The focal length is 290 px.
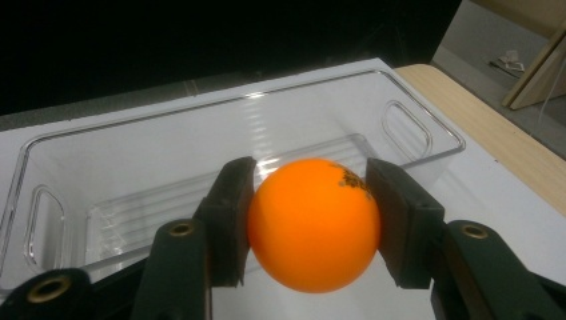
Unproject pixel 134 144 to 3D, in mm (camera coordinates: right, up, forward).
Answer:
(-103, 11, 202)

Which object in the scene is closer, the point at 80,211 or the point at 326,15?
the point at 80,211

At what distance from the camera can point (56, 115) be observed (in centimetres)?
118.3

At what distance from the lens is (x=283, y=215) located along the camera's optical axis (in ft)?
0.23

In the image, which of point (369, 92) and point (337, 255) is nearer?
point (337, 255)

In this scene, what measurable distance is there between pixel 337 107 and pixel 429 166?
10.0 centimetres

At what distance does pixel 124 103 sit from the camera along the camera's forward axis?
1.26 m

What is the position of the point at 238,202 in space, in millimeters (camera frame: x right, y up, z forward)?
(-10, -9, 65)

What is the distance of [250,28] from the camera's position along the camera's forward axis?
1.16 meters

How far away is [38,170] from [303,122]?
187mm

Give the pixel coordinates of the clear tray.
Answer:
(74, 166)

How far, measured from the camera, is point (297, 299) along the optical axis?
7.38 inches

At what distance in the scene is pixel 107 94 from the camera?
1.17m

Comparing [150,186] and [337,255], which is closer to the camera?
[337,255]

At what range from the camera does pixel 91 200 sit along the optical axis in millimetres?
222

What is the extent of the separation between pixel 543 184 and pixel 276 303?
28.7 centimetres

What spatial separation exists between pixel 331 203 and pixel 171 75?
1295 millimetres

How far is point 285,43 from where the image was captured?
1.26 m
